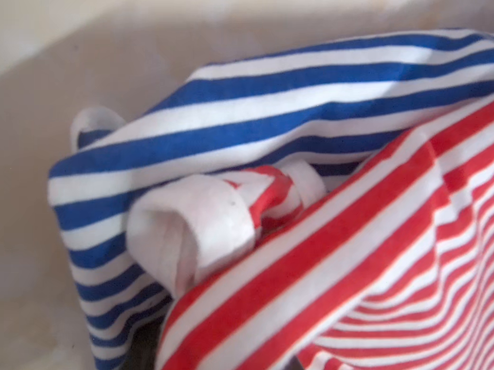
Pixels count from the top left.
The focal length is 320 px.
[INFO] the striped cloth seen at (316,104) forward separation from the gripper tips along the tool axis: 2 cm
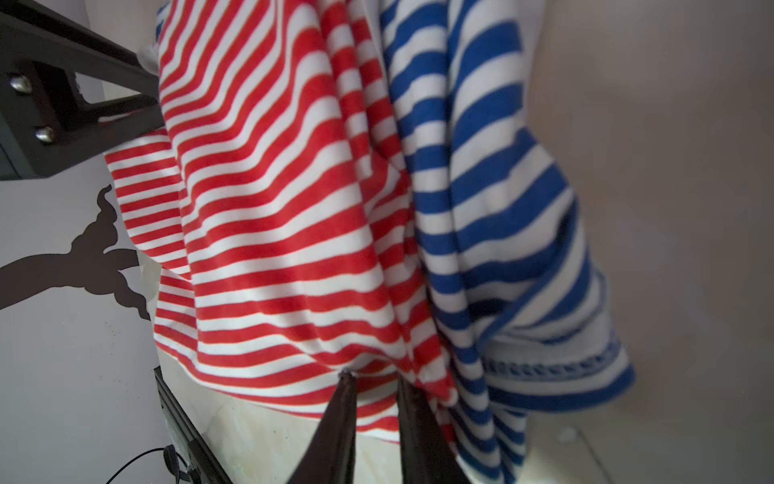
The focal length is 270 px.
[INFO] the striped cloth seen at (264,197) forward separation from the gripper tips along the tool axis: 3 cm
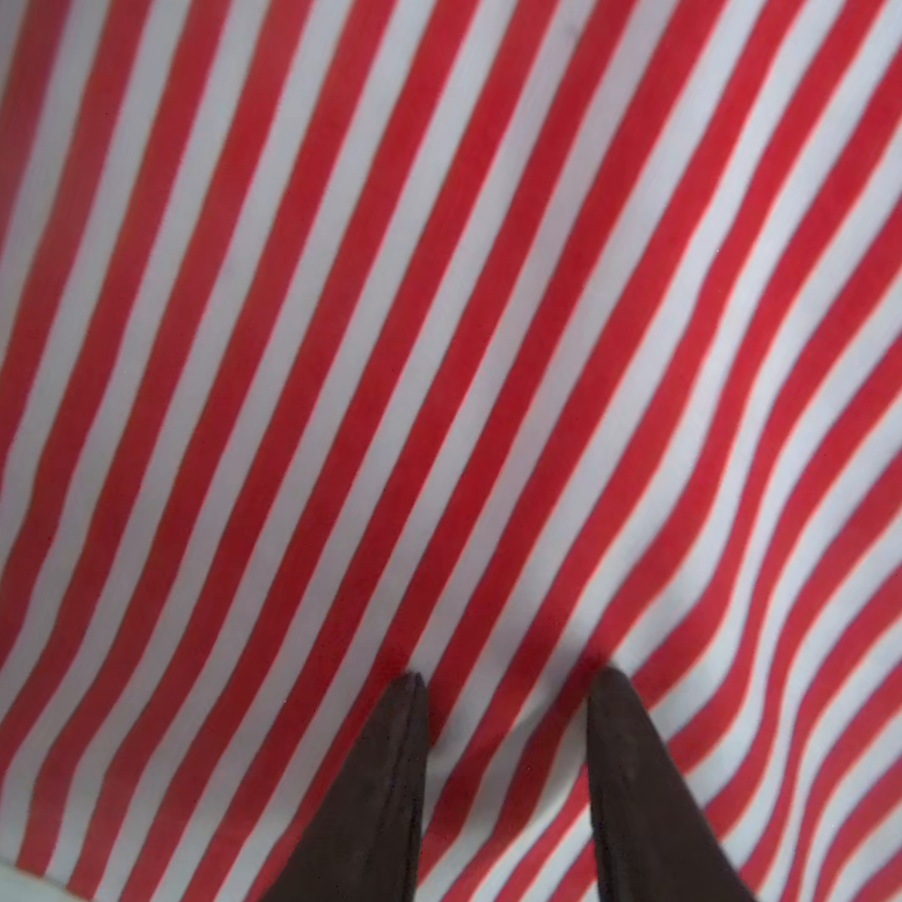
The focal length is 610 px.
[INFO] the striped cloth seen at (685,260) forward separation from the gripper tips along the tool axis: 2 cm
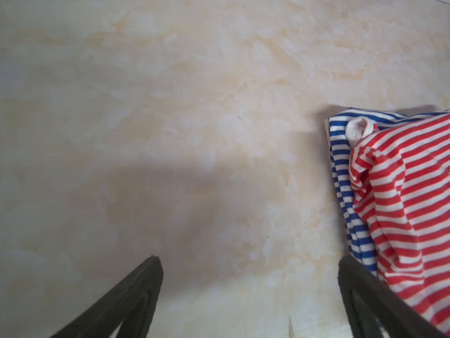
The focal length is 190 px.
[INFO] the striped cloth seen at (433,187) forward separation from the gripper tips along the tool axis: 9 cm
